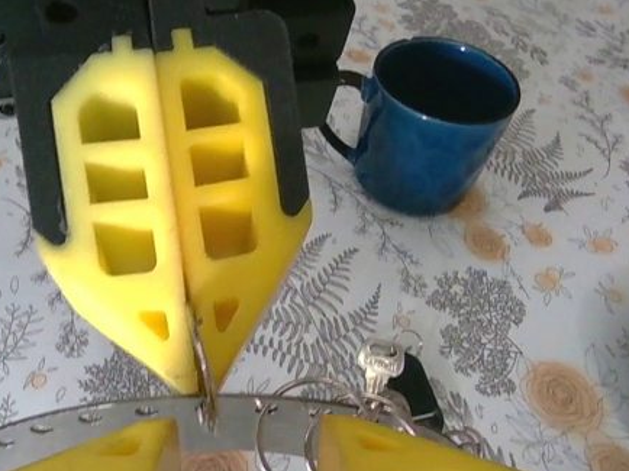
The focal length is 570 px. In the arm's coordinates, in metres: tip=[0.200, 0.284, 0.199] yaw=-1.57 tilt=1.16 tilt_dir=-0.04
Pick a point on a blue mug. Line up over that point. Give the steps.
Blue mug: at (434, 122)
Going straight down, the gripper lands: below the picture
Offset right in the picture ≈ 0.115 m
Offset up in the picture ≈ 0.216 m
Picture right, in the arm's axes = (cos(yaw), sin(yaw)) = (cos(-1.57), sin(-1.57)) = (0.001, -1.000)
Picture up, in the arm's axes = (-sin(yaw), cos(yaw)) = (1.000, 0.001)
Move = offset right × picture right + offset up × picture up = 0.115 × (0.001, -1.000) + 0.216 × (1.000, 0.001) = (0.216, -0.115) m
Target = tip + move = (0.200, 0.284) + (0.216, -0.115) = (0.416, 0.169) m
Distance to move = √(0.216² + (-0.115)²) = 0.245 m
Lined up before moving (within 0.02 m)? 0.245 ≥ 0.02, so no
